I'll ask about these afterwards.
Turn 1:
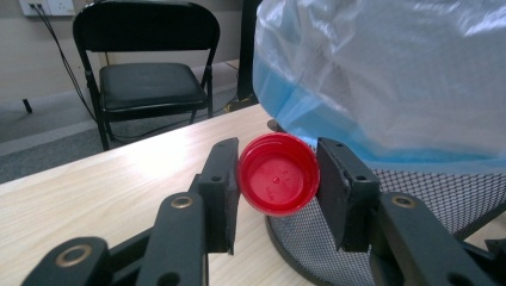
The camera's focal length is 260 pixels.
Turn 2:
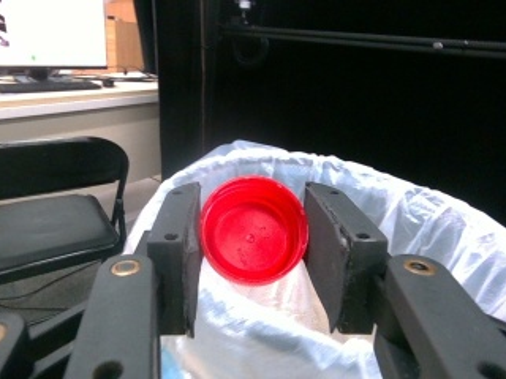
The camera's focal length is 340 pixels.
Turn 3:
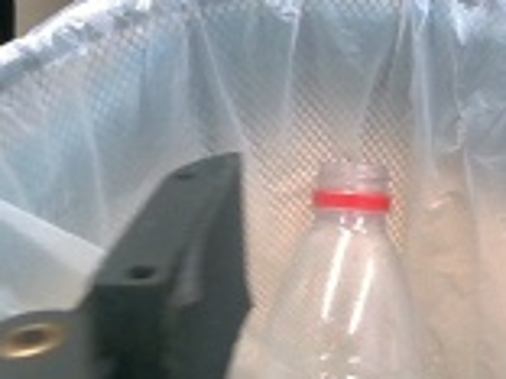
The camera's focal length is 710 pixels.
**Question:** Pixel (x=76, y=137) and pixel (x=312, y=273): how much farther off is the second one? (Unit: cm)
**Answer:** 5.3

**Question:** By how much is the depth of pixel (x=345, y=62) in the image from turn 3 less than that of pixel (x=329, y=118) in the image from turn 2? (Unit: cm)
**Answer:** 111.4

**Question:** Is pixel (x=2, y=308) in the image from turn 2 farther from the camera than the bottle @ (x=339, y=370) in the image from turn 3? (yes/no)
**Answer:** Yes

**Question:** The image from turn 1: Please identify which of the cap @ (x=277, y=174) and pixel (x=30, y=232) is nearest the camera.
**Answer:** cap @ (x=277, y=174)

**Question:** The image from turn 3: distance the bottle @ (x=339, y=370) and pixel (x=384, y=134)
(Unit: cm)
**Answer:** 9.2

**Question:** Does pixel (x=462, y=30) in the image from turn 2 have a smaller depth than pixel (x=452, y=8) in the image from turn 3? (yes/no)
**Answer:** No

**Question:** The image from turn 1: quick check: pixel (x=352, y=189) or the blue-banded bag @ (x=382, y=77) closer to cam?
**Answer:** pixel (x=352, y=189)

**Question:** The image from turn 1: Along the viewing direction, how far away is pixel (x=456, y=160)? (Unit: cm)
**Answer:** 12.7

